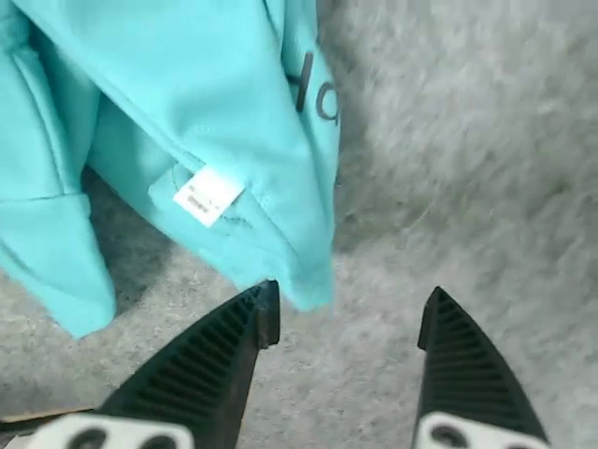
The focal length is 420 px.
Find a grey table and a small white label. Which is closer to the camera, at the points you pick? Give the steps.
Grey table: pixel (486, 141), depth ~ 16.9 cm
Small white label: pixel (199, 197), depth ~ 14.7 cm
Compare the depths: 14.7 < 16.9
Closer: small white label
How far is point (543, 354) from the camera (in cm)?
21.3
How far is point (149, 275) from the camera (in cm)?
19.5
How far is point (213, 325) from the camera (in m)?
0.108
